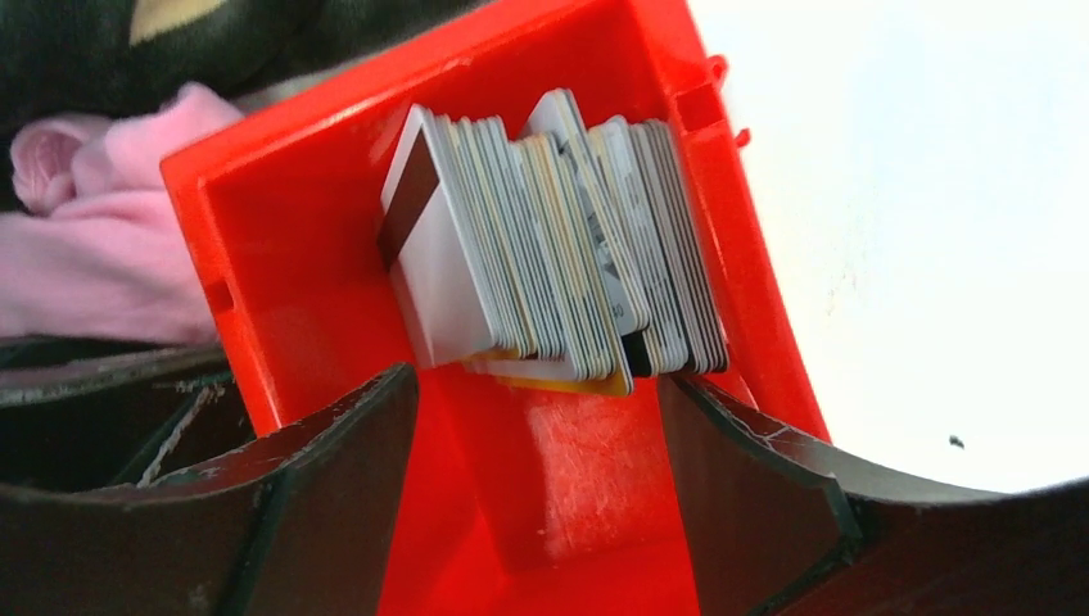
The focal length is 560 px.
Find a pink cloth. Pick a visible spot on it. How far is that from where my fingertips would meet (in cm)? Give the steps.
Where the fingertips would meet: at (535, 372), depth ≈ 15.0 cm
Pink cloth: at (96, 266), depth ≈ 14.6 cm
Forward = object depth - fingertip depth = 14.6 - 15.0 = -0.4 cm
Right of the fingertips ≈ -11.7 cm
Down from the fingertips ≈ -2.8 cm
Distance = √(forward² + right² + down²) = √((-0.4)² + (-11.7)² + (-2.8)²) = 12.0 cm
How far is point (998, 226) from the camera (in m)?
0.160
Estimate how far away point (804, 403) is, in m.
0.109
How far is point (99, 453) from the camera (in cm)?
12.9
